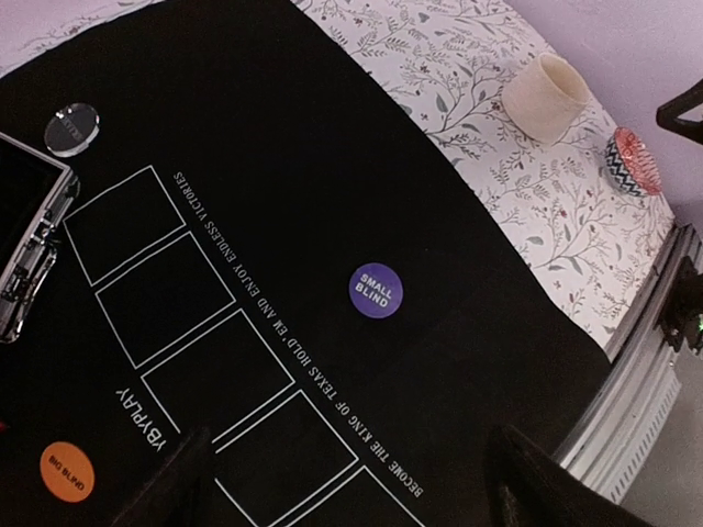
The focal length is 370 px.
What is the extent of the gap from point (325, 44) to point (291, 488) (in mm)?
455

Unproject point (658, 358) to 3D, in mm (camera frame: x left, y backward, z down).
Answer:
(-431, -384, 139)

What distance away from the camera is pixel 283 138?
33.7cm

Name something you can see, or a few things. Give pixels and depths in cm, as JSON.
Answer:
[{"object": "cream cup", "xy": [546, 93], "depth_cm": 37.6}]

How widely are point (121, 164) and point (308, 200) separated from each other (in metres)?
0.18

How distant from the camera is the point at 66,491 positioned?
0.19 meters

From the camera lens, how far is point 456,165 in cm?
38.4

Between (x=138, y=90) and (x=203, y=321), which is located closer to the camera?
(x=203, y=321)

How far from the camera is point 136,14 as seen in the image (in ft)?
1.14

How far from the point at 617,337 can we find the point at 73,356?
56.3 centimetres

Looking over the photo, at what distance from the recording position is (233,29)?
373 millimetres

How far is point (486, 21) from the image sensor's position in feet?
1.73

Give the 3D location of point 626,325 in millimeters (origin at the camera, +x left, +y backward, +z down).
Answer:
(-356, -383, 86)

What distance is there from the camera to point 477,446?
0.928 ft

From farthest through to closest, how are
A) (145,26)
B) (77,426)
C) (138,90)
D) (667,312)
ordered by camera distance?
(667,312), (145,26), (138,90), (77,426)

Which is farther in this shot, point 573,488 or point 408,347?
point 408,347

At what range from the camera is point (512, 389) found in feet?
1.02

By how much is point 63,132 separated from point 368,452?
15.67 inches
